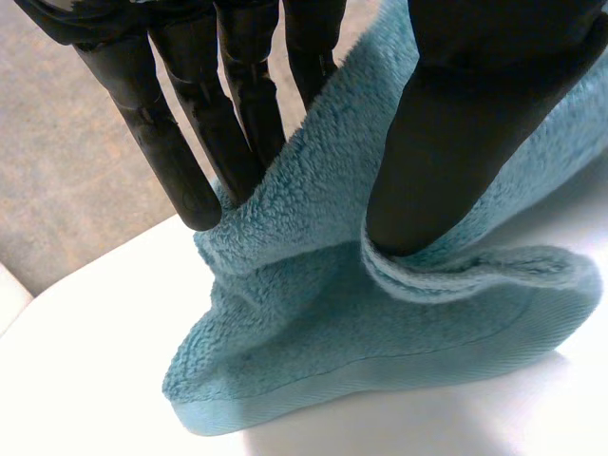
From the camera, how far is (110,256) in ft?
2.07

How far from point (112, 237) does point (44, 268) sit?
4.90 inches

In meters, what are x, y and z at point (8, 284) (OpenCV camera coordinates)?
(-0.475, 0.086, 0.591)

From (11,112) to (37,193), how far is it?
0.421 ft

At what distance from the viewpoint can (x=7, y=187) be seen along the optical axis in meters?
0.60

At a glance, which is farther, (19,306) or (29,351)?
(19,306)

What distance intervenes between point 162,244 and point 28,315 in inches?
8.47

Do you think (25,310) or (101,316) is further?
(25,310)

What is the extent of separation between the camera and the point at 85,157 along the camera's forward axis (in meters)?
0.62

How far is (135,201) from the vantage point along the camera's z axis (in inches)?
26.15

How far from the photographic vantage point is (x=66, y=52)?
575 millimetres

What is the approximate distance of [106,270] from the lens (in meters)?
0.58

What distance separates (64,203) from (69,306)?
21.3 centimetres

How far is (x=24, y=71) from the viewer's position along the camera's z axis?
0.56 meters

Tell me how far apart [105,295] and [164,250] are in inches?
3.86

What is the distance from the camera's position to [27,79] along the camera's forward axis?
569 millimetres

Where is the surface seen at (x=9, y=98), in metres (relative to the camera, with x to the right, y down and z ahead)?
(-0.453, -0.204, 0.569)

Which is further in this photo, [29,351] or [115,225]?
[115,225]

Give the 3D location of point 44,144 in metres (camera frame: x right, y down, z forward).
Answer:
(-0.422, -0.140, 0.598)

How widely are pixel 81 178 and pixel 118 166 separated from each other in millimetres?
62

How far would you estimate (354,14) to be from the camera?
69.1 centimetres
